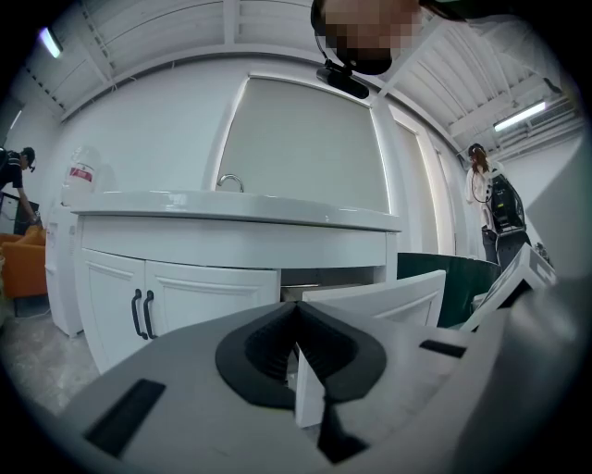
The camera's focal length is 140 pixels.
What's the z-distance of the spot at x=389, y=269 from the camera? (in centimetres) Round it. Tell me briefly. The spot at x=389, y=269 is at a depth of 34 cm.
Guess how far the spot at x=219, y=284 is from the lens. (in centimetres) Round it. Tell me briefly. The spot at x=219, y=284 is at a depth of 24 cm.
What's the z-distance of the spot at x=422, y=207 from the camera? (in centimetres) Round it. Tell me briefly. The spot at x=422, y=207 sits 128 cm from the camera.
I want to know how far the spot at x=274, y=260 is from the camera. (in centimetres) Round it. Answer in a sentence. The range from the camera to the spot at x=274, y=260 is 27 cm.
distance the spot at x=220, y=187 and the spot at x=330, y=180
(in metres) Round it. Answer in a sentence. The segment joining the spot at x=220, y=187 and the spot at x=330, y=180 has a length of 0.81 m.
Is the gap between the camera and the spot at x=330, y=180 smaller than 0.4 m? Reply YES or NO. NO
